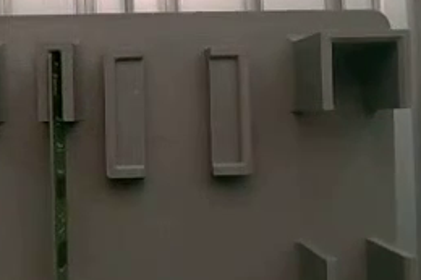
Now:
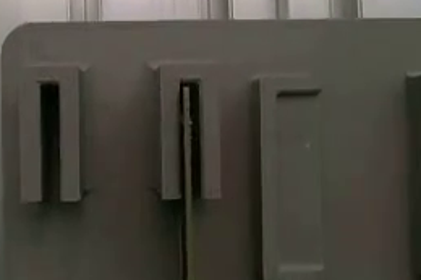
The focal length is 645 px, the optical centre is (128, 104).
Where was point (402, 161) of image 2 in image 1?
[201, 101]
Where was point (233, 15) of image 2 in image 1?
[97, 10]
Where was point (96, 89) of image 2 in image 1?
[5, 58]
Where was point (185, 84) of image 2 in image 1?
[50, 52]
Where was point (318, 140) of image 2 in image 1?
[143, 88]
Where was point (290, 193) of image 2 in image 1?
[125, 121]
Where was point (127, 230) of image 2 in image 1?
[26, 146]
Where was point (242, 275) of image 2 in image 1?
[99, 175]
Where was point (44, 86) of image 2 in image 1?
out of view
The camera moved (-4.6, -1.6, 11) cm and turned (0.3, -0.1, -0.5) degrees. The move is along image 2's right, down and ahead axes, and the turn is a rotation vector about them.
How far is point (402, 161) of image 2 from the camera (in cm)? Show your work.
Match in image 1: (201, 101)
Lens distortion: small
Without the rotation = (201, 101) rotated by (-0.3, 0.1, 0.5) degrees = (202, 105)
Shift in x = 202 - 402 = -200 px
Pixels from centre = 202 - 128 = 74 px
Depth = (focal length × move right - pixels from centre × move ahead) / shift = (645 × (-4.6) - 74 × 11) / (-200) = (-2967 - 814) / (-200) = -3781 / (-200) = 18.9 cm
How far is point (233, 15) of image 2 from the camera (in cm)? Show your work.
Match in image 1: (97, 10)
Lens distortion: small
Without the rotation = (97, 10) rotated by (-0.3, 0.1, 0.5) degrees = (99, 13)
Shift in x = 99 - 233 = -134 px
Pixels from centre = 99 - 128 = -29 px
Depth = (focal length × move right - pixels from centre × move ahead) / shift = (645 × (-4.6) - (-29) × 11) / (-134) = (-2967 - (-319)) / (-134) = -2648 / (-134) = 19.8 cm
